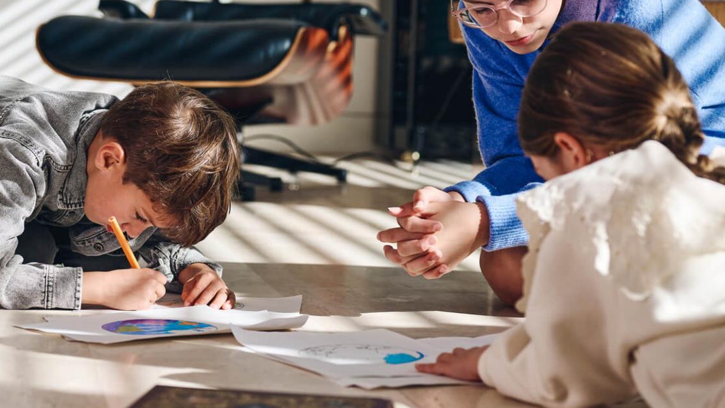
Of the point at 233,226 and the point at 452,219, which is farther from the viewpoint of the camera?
the point at 233,226

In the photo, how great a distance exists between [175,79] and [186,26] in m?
0.13

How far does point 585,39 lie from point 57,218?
81 centimetres

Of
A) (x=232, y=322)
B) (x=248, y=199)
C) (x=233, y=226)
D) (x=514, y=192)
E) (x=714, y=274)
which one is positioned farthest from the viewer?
(x=248, y=199)

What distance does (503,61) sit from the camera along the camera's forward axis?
1579mm

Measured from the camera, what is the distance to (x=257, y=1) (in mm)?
4087

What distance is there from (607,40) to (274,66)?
160cm

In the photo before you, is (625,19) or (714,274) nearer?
(714,274)

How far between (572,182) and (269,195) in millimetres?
1975

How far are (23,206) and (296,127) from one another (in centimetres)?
307

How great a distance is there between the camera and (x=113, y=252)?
61.2 inches

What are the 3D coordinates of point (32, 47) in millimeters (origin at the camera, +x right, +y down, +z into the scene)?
(-1223, -580, 3968)

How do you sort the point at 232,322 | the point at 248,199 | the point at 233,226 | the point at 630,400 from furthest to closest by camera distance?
the point at 248,199 → the point at 233,226 → the point at 232,322 → the point at 630,400

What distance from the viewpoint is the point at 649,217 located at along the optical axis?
2.82 feet

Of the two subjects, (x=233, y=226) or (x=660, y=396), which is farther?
(x=233, y=226)

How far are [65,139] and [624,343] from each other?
776 mm

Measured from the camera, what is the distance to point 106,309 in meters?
1.40

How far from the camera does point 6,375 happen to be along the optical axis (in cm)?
103

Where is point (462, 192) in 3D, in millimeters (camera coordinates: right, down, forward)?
(133, -15, 1463)

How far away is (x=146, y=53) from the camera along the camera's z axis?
97.3 inches

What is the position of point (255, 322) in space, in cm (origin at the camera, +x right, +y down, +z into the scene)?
(-13, 14, 128)

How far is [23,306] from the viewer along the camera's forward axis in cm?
134

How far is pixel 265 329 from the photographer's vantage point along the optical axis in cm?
128
